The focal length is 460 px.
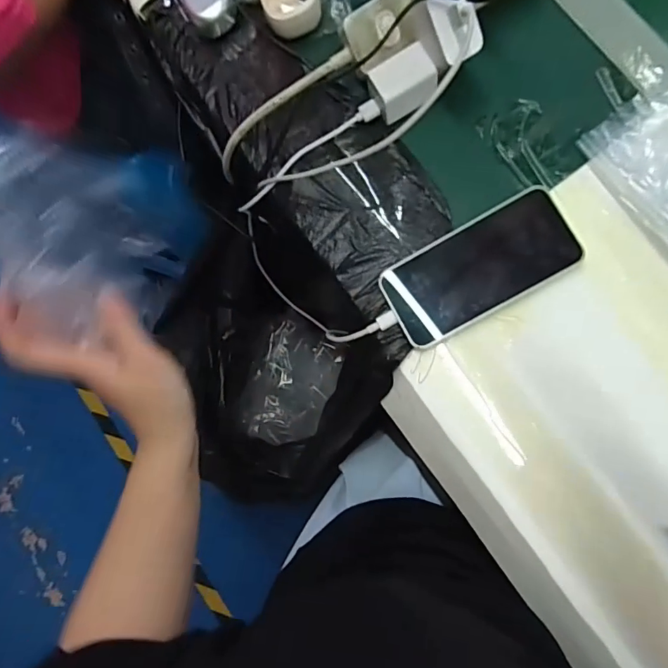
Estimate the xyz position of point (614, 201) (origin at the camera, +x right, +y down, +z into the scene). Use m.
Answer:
(0.231, -0.104, 0.378)

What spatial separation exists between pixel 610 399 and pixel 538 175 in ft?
0.646

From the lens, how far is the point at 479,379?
385mm

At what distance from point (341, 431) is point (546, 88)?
35.8cm

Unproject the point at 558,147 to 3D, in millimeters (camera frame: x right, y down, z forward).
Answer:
(192, -153, 402)

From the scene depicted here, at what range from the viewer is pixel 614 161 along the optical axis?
0.382m

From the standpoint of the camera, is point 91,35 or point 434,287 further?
point 91,35

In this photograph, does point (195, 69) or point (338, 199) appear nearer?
point (338, 199)

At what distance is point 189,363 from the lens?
25.72 inches

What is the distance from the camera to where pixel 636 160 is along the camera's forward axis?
1.223 feet

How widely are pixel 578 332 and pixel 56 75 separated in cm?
64.6

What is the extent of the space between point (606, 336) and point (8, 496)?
1445 millimetres

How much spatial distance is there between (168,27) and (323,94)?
6.81 inches

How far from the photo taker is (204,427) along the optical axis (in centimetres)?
67.2

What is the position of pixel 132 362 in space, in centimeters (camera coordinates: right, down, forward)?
(-14.4, 2.5, 34.7)

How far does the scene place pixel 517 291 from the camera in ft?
1.232

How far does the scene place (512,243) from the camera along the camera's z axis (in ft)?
1.261

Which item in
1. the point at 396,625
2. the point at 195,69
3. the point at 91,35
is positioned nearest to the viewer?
the point at 396,625

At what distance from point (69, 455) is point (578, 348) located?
4.502ft

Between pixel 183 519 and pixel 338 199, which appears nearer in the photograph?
pixel 183 519

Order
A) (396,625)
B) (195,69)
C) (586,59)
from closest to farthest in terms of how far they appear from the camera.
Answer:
(396,625)
(586,59)
(195,69)

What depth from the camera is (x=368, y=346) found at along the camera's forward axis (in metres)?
0.410

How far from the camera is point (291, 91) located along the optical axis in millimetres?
442
